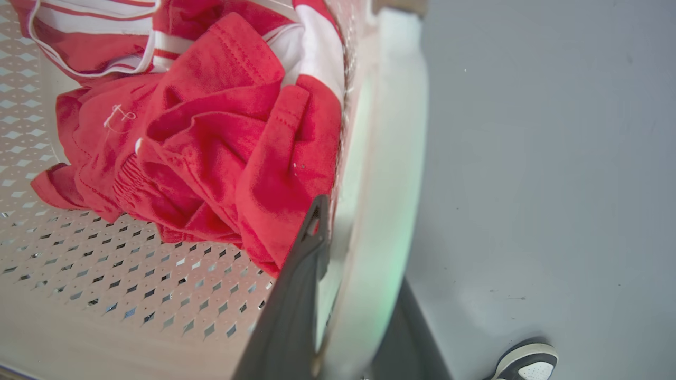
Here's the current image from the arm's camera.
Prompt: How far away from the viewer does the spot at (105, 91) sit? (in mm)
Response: 190 millimetres

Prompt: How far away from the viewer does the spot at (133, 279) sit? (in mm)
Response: 179 millimetres

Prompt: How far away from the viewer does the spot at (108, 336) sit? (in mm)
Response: 145 millimetres

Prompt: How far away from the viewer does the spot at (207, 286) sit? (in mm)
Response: 179 millimetres

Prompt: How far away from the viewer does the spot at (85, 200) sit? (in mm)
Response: 207 millimetres

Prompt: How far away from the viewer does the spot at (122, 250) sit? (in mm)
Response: 197 millimetres

